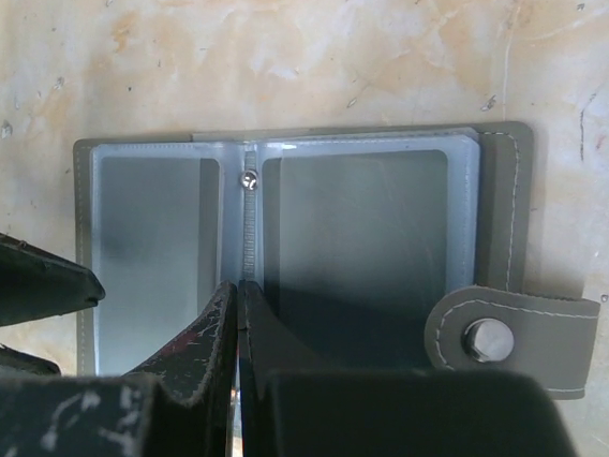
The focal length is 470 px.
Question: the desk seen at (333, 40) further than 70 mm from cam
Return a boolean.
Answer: true

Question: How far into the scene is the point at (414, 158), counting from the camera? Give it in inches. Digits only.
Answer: 5.0

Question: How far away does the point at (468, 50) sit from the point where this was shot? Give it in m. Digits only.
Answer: 0.124

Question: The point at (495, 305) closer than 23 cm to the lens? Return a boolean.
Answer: true

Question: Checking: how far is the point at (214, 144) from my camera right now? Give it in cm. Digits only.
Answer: 15.0

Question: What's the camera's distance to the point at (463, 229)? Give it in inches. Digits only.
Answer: 4.8

